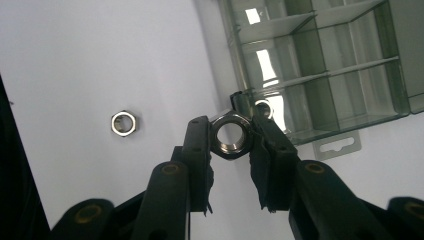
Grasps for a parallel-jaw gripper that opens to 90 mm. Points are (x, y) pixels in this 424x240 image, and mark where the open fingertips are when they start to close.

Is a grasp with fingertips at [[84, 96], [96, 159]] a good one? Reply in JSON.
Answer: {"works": false, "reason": "misses"}

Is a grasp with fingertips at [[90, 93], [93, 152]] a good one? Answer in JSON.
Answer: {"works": false, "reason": "misses"}

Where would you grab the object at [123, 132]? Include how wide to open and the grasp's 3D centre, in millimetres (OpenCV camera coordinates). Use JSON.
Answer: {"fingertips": [[123, 99], [130, 146]], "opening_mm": 42, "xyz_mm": [-75, 3, 191]}

